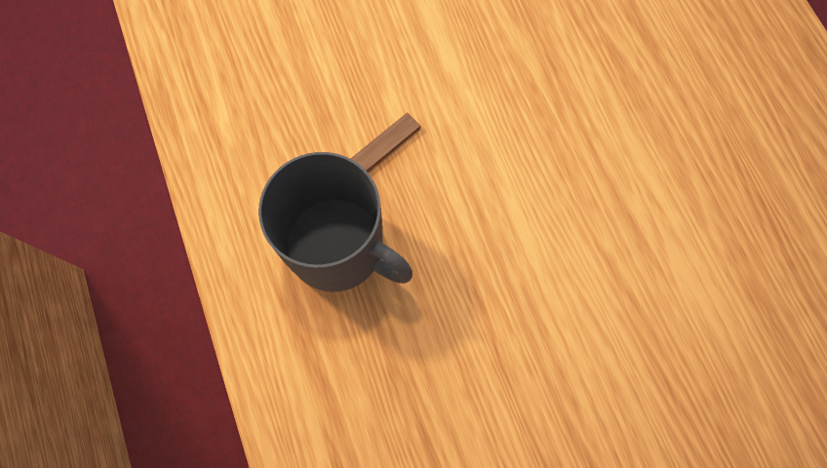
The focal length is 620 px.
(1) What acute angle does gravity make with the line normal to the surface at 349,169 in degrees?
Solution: 90
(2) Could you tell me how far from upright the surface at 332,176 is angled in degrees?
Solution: 1
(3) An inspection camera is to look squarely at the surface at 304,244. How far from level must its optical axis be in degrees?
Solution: 90
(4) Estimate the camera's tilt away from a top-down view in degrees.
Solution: 16
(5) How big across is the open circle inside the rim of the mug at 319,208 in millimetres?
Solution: 77
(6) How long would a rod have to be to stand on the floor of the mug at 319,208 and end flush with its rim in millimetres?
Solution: 89
